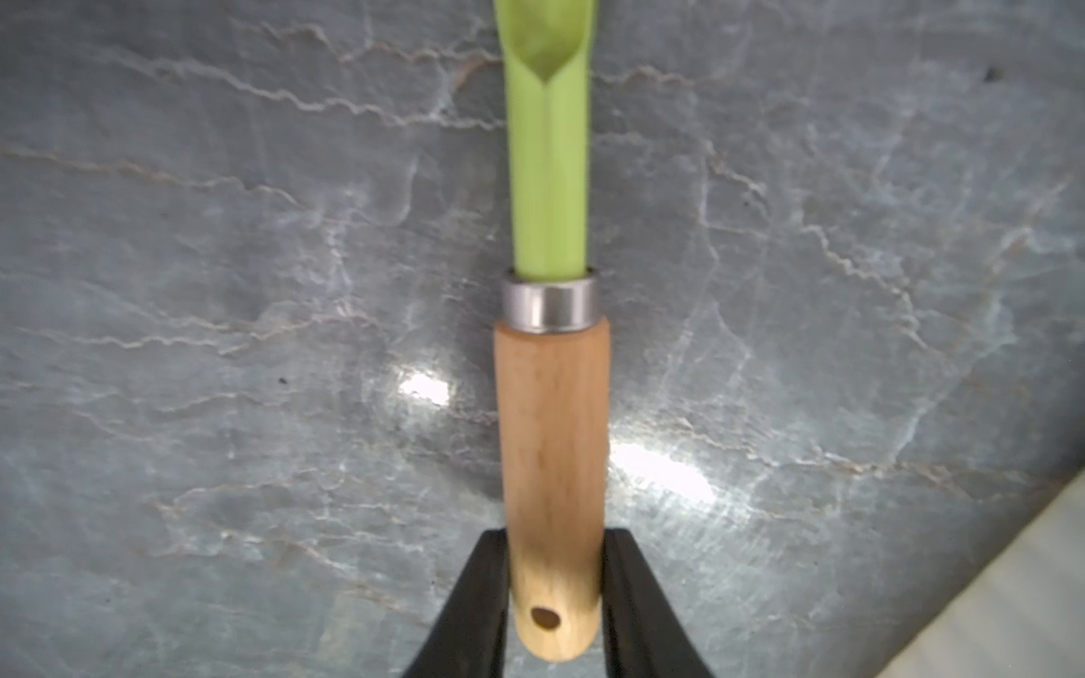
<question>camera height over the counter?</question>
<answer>81 mm</answer>
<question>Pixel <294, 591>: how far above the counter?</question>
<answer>0 mm</answer>
